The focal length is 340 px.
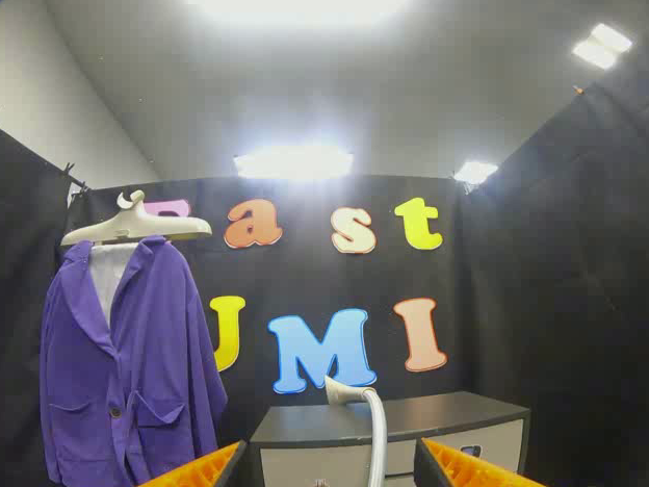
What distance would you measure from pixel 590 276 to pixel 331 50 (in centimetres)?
234.4

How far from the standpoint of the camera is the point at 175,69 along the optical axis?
2.13 m

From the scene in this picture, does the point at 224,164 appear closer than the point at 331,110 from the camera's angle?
No

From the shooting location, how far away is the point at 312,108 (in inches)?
112.40

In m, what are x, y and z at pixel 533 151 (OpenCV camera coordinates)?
(0.651, -0.370, 0.912)

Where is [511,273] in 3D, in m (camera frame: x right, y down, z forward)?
(0.614, 0.090, 1.004)

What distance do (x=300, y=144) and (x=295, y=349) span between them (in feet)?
9.24

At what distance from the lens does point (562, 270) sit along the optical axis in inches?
30.13

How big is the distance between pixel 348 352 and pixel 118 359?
0.78 metres

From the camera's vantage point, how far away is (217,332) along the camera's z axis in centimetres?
111.4

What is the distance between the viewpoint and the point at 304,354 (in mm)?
1098

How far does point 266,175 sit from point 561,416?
4.927 feet

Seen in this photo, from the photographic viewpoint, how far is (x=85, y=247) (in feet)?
2.04

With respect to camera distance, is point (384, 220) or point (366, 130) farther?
point (366, 130)

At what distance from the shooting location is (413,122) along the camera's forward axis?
2981 millimetres

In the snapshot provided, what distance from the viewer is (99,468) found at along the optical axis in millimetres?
379

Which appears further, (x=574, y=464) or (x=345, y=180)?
(x=345, y=180)

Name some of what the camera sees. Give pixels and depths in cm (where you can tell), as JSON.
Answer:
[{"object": "pale hanger", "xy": [135, 222]}, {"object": "purple jacket", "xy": [128, 369], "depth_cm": 49.9}]
